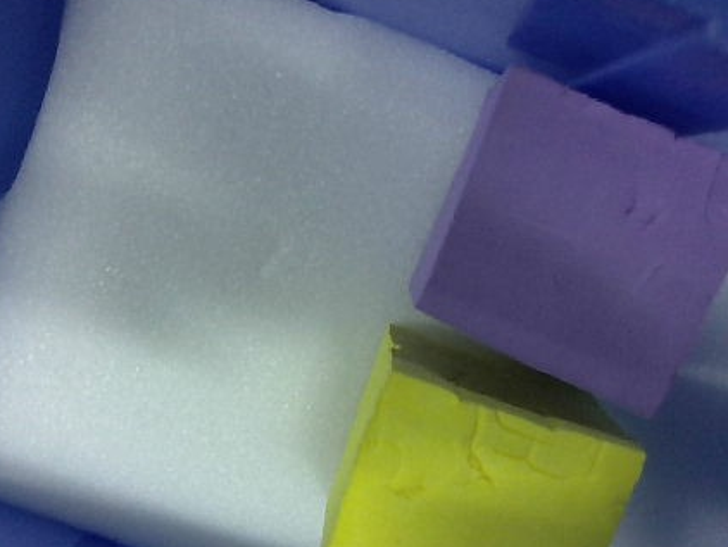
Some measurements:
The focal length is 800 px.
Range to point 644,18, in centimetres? 12.9 cm
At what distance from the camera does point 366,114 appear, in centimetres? 22.6 cm
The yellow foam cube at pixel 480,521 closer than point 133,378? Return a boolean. true
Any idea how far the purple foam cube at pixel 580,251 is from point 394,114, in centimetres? 7.8 cm
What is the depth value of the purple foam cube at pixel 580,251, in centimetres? 16.9 cm
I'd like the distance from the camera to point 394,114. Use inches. 8.9 in
